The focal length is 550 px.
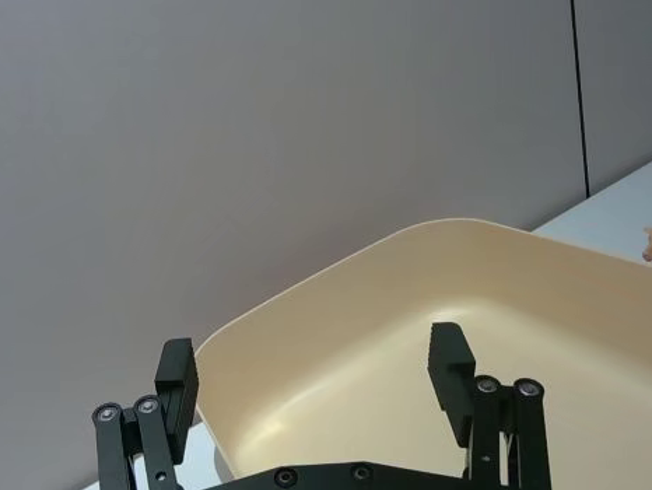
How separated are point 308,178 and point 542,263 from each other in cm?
17.1

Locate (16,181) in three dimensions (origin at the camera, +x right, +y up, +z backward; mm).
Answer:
(-178, 36, -302)

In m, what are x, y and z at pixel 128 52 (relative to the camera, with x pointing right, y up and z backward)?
(-0.118, 0.114, -0.317)

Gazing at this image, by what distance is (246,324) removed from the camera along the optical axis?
14.69 inches

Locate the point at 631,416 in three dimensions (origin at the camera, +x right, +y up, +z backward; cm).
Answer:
(17.3, -9.7, -32.5)

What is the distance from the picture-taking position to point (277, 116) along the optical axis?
0.382 metres

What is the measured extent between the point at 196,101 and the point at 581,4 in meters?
0.367

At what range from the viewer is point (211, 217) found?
0.375m

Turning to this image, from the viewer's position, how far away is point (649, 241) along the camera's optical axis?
0.371 meters

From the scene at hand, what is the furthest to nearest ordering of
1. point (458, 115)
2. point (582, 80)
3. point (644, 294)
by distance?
point (582, 80), point (458, 115), point (644, 294)

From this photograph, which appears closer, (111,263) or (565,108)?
(111,263)

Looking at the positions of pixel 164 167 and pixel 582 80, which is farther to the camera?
pixel 582 80

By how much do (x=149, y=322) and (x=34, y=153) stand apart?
5.22 inches

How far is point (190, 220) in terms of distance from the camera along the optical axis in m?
0.367

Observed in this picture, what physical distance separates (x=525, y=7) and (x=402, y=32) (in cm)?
13.6

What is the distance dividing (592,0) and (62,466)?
576 mm

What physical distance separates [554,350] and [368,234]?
16.0 centimetres

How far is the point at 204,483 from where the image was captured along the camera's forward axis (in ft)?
1.178

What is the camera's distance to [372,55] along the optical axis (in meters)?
0.411

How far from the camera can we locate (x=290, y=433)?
367 mm

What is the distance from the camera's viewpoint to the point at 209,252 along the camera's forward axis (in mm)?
380

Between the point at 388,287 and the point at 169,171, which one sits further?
the point at 388,287

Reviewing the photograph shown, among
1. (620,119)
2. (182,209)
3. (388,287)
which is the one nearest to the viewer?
(182,209)
